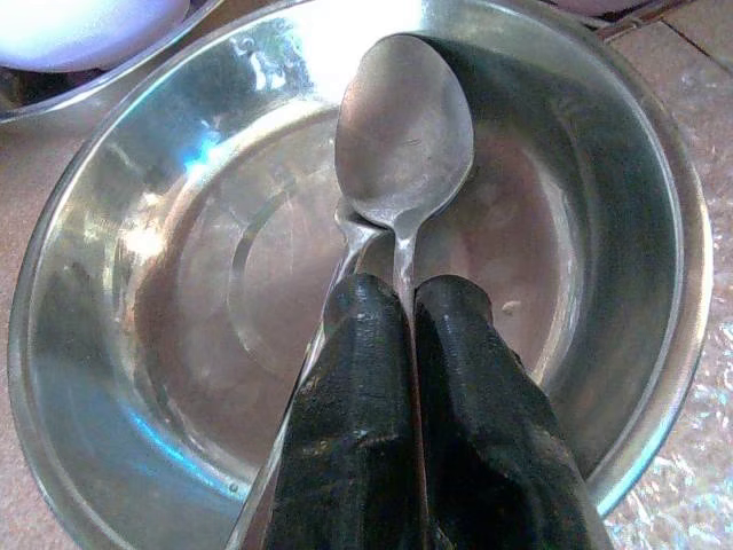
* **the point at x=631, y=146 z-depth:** 10 centimetres
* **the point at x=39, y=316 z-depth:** 12 centimetres
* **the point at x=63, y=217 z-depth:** 13 centimetres
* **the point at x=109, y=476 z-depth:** 11 centimetres
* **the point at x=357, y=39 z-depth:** 14 centimetres
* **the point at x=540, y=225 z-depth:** 13 centimetres
